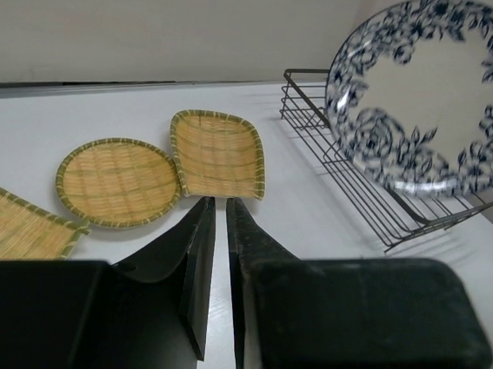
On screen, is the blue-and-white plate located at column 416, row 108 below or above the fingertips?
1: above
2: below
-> 1
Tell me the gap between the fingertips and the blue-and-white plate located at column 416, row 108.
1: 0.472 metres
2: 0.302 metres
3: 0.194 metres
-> 2
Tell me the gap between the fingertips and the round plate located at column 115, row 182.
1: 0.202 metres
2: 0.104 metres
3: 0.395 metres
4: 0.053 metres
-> 3
